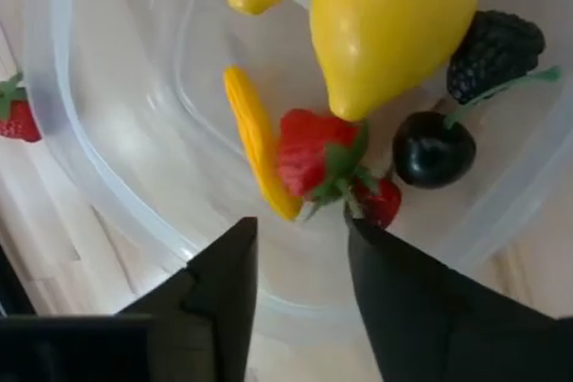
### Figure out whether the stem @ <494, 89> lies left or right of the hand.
Right

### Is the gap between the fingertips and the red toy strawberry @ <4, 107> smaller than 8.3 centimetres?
Nope

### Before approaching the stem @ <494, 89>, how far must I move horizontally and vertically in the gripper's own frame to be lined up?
5.3 centimetres right, then 3.8 centimetres up

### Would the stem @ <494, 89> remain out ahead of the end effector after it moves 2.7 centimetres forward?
Nope

